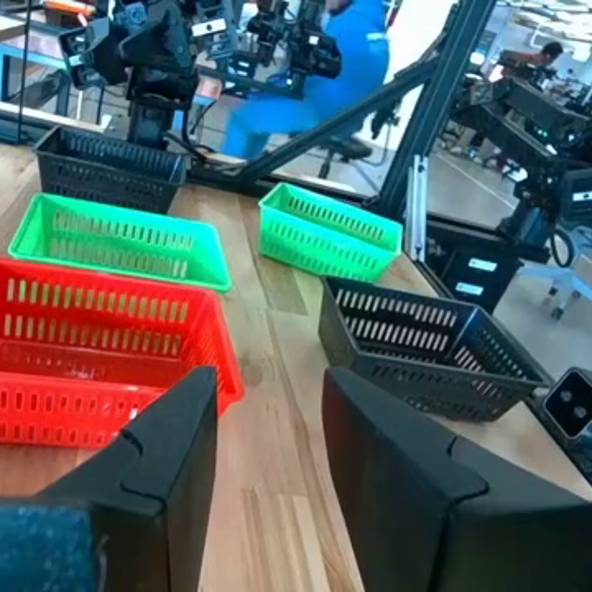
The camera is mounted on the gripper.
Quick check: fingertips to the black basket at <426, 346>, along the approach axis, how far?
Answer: 13.7 inches
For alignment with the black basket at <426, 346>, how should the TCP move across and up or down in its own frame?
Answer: 6.6 inches to the right, 5.9 inches down
